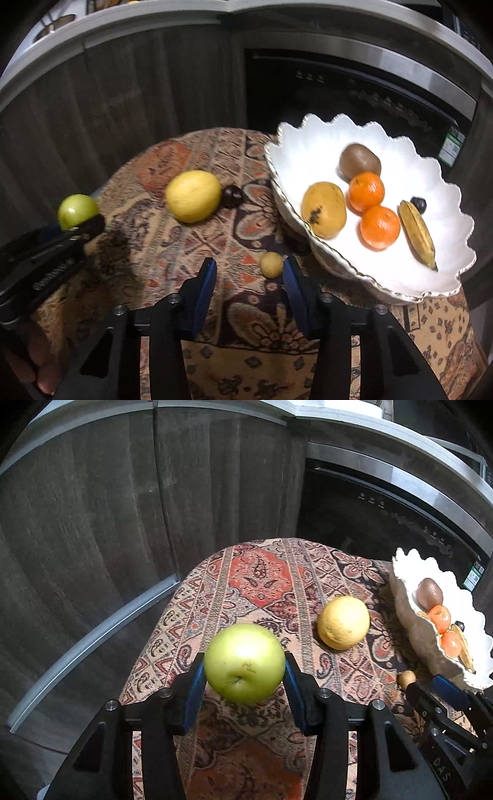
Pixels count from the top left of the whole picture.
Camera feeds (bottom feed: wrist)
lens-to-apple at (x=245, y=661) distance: 9.0 cm
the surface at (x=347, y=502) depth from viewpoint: 38.8 cm
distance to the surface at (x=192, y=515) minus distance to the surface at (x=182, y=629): 10.1 cm
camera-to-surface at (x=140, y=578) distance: 29.0 cm
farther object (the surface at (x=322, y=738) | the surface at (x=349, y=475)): The surface at (x=349, y=475)
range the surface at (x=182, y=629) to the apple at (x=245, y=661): 13.1 cm
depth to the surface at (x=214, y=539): 38.2 cm
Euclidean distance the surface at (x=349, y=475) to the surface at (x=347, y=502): 7.8 cm
